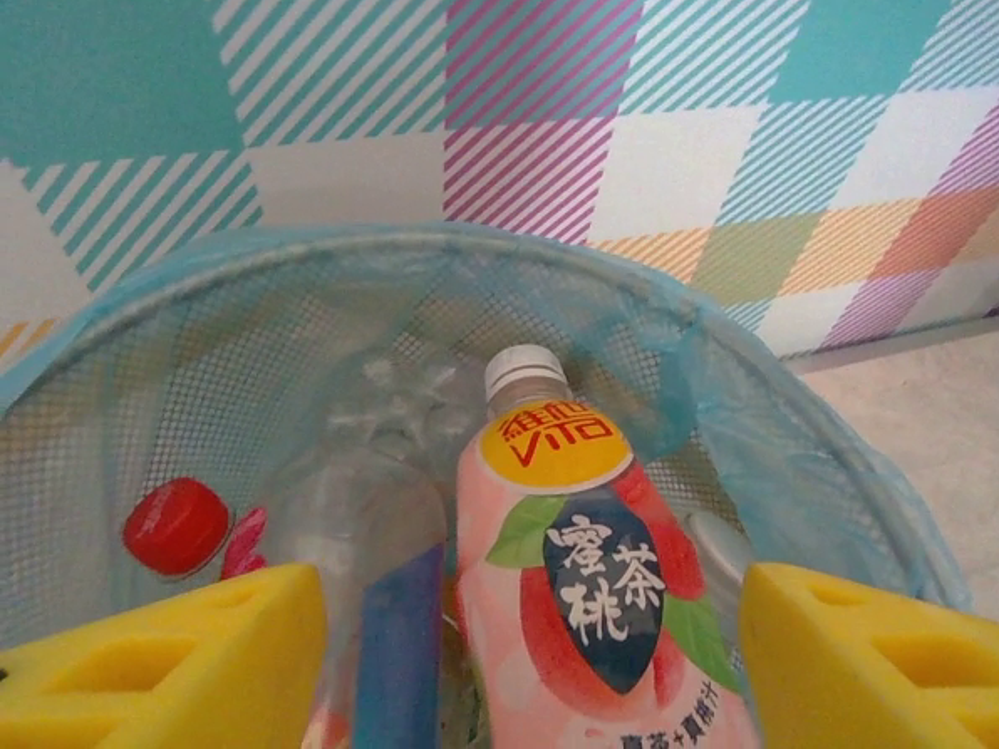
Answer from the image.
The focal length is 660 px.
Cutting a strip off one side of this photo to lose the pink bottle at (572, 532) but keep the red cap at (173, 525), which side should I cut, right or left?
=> right
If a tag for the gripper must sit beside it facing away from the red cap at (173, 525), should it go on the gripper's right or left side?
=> right
